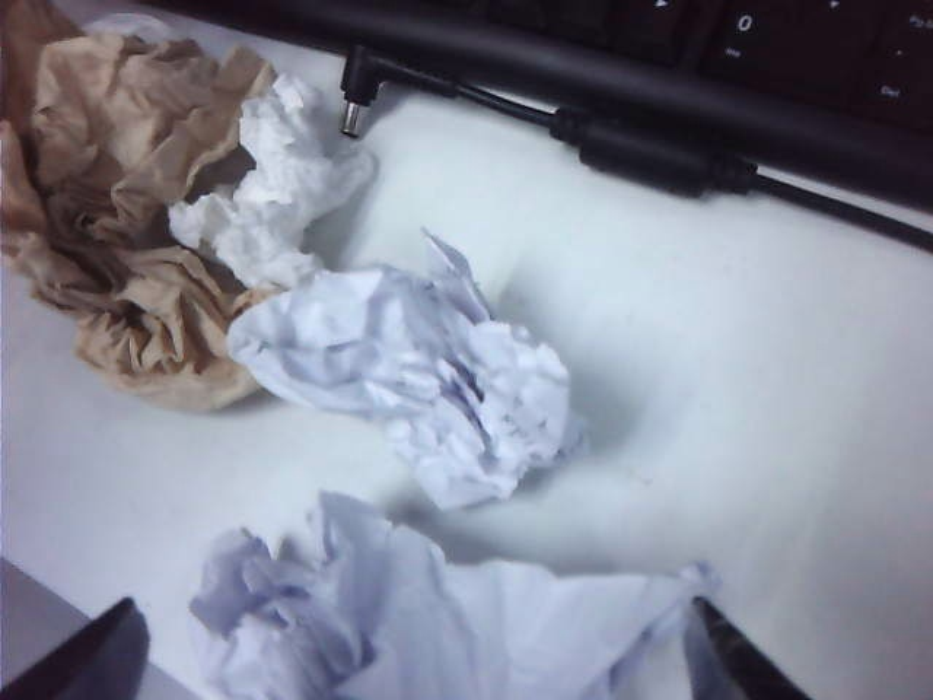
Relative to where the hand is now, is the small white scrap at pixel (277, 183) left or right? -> I'd say left.
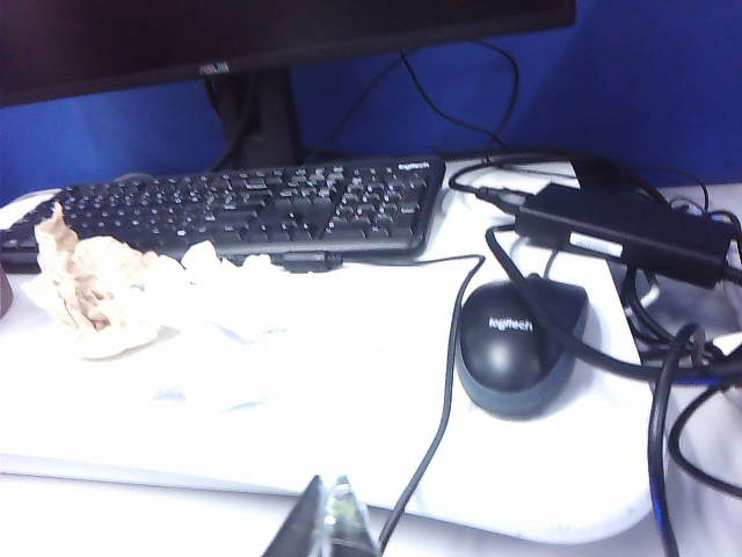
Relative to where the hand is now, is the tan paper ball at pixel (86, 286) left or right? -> I'd say left.
